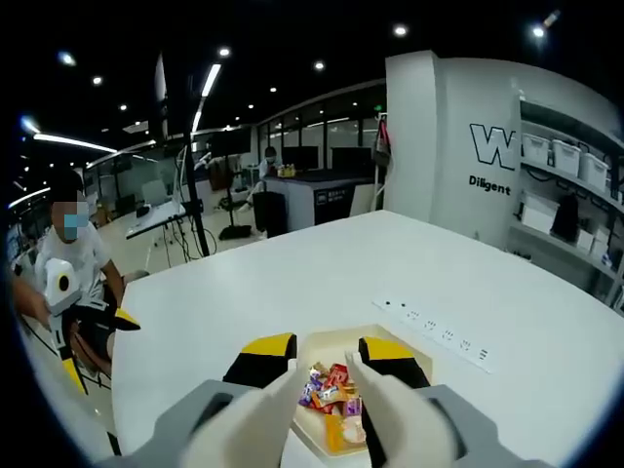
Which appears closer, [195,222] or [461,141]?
[195,222]

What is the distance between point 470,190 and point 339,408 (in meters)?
2.51

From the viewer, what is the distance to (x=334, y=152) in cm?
355.5

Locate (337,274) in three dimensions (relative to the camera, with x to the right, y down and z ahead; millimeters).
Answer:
(36, 79, 519)

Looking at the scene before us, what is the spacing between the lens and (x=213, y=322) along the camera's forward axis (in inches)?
13.68

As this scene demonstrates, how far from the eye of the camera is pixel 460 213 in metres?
2.04

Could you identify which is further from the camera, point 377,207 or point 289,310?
point 377,207

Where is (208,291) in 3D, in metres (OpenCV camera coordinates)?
(-0.281, 0.116, 0.437)

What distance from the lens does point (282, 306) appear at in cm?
40.6

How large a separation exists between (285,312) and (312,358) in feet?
0.42

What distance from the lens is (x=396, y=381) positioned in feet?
0.20

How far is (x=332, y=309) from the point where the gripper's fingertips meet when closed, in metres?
0.28

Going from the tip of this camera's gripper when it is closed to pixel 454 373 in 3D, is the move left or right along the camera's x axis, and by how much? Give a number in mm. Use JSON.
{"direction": "right", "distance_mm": 199}

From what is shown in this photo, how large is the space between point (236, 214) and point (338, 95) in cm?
301.9

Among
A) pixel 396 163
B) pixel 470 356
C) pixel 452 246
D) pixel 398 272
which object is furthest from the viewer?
pixel 396 163

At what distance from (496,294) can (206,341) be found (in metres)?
0.68

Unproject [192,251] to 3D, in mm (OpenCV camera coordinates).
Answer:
(-1792, 106, 2412)

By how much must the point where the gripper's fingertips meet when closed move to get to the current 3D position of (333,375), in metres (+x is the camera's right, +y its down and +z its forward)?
(0.002, 0.122, 0.108)

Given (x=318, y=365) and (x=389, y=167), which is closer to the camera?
(x=318, y=365)

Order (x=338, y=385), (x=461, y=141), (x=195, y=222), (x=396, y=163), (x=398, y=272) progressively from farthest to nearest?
(x=396, y=163) → (x=461, y=141) → (x=195, y=222) → (x=398, y=272) → (x=338, y=385)

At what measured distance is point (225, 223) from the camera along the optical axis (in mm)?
3365

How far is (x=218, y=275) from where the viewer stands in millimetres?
502

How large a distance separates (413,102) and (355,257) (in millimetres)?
2291

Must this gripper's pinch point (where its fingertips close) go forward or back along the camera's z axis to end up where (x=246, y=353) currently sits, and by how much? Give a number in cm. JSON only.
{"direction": "back", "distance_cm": 5.0}

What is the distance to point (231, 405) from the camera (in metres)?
0.04

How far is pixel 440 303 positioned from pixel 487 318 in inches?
4.90

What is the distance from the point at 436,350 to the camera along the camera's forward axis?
284 millimetres
